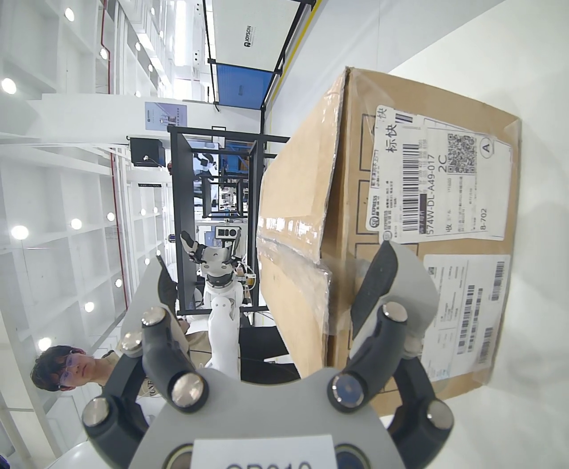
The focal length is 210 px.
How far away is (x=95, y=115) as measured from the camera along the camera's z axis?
304.5cm

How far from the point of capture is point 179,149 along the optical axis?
82.5 cm

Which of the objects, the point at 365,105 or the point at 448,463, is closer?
the point at 365,105

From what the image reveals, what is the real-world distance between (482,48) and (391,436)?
306mm

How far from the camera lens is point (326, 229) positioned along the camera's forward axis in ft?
0.480

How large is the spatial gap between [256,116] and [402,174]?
3846 millimetres

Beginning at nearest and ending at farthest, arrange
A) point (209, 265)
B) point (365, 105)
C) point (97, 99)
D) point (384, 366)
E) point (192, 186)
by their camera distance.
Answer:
point (384, 366) < point (365, 105) < point (209, 265) < point (192, 186) < point (97, 99)

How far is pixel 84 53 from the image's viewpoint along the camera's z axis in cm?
338.0

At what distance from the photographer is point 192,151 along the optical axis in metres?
1.043

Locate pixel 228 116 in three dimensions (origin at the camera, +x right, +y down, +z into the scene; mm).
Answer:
(-781, -1898, 3343)

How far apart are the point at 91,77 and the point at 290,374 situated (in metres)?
5.463

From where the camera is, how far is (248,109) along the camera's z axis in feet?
11.293

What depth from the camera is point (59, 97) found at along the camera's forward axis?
112.67 inches

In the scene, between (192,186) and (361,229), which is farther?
(192,186)

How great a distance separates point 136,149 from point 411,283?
4203mm

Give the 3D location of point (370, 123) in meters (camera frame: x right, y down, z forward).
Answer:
(0.059, -0.071, 0.131)

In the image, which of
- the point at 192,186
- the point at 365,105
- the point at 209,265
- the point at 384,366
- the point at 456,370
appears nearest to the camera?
the point at 384,366

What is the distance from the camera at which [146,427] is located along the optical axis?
6.3cm

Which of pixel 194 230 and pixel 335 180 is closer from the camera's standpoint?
pixel 335 180

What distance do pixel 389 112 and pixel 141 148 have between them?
4.109m

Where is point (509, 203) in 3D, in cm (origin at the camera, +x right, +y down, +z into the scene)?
(19.6, -2.9, 16.7)

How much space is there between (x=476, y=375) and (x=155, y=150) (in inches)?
161.88

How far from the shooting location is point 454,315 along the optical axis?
0.551ft
